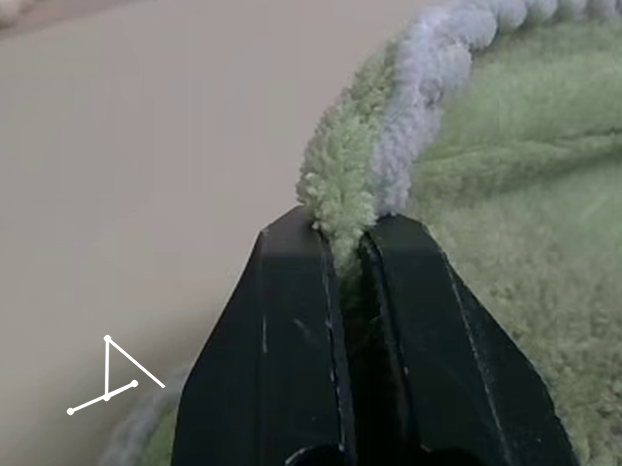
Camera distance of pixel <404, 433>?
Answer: about 6.2 cm
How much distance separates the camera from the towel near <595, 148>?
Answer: about 12.7 cm
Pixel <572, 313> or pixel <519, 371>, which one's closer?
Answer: pixel <519, 371>
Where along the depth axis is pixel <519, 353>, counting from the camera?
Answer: about 6.9 cm
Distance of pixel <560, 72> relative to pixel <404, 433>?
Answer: about 7.6 cm
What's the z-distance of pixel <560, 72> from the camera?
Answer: about 11.5 cm
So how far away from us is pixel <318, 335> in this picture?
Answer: about 6.8 cm
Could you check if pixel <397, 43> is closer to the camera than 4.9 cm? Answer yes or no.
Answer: no
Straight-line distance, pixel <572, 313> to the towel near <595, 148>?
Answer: about 3.5 cm
